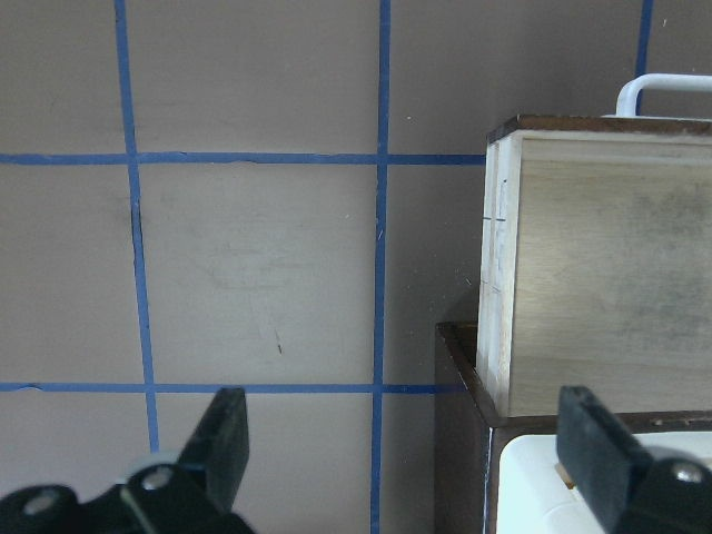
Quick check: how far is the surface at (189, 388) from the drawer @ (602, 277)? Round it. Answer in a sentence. The actual distance between the surface at (189, 388) and the drawer @ (602, 277) is close to 41 cm.
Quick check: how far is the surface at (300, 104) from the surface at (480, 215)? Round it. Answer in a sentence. The actual distance between the surface at (300, 104) and the surface at (480, 215) is close to 20 cm.
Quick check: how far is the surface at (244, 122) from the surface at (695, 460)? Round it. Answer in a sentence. The actual distance between the surface at (244, 122) and the surface at (695, 460) is close to 44 cm.
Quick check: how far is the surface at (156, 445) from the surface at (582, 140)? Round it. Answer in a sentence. The actual distance between the surface at (156, 445) and the surface at (582, 140) is close to 50 cm.
